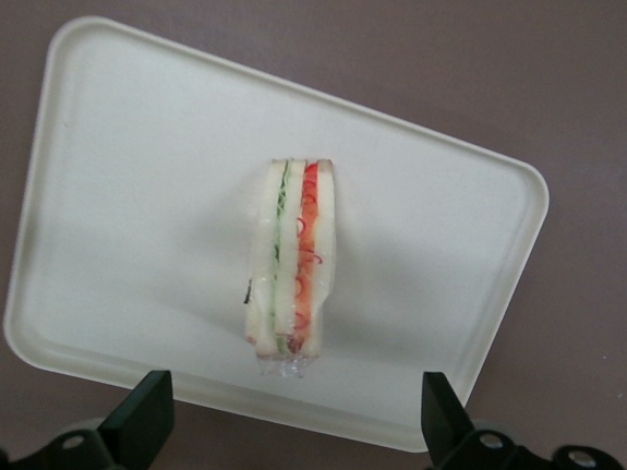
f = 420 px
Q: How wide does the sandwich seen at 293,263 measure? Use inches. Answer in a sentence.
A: To grasp the sandwich seen at 293,263, the gripper must open about 2.1 inches.
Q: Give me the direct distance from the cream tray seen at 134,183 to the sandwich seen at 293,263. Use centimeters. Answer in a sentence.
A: The direct distance between the cream tray seen at 134,183 and the sandwich seen at 293,263 works out to 14.6 centimeters.
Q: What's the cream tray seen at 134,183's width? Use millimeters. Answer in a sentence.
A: The cream tray seen at 134,183 measures 271 millimeters across.
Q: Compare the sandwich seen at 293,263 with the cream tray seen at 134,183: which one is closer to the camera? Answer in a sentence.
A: Of the sandwich seen at 293,263 and the cream tray seen at 134,183, the shallower in depth is the sandwich.
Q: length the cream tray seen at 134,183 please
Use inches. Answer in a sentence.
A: The actual length of the cream tray seen at 134,183 is close to 15.3 inches.
